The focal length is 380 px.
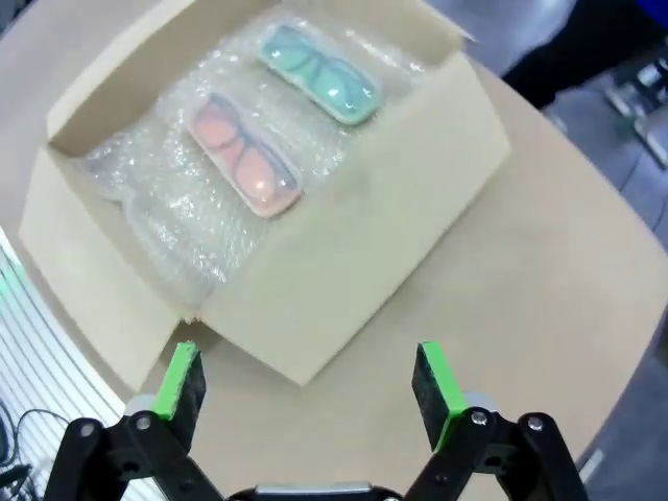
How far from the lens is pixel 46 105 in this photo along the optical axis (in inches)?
16.18

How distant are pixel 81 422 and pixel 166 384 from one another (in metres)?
0.03

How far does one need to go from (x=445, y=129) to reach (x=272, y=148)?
0.18m

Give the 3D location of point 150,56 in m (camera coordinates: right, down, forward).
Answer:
(-0.200, -0.218, 0.336)

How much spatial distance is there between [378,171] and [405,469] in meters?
0.30

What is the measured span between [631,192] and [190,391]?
6.220 ft

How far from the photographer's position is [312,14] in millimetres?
408

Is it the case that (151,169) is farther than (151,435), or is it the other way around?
(151,169)

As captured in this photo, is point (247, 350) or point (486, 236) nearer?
point (247, 350)

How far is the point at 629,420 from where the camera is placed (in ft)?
3.80

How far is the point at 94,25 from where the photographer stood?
1.403ft

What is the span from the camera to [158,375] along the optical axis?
14.49 inches

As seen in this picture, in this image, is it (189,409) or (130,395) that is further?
(130,395)

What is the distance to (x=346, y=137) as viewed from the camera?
387 mm

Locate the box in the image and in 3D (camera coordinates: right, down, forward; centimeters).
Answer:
[344,270], at (0.9, 1.1, 32.5)

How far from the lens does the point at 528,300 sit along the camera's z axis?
1.244ft

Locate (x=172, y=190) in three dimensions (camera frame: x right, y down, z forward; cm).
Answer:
(-17.7, -7.4, 38.5)

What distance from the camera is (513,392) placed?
365 millimetres
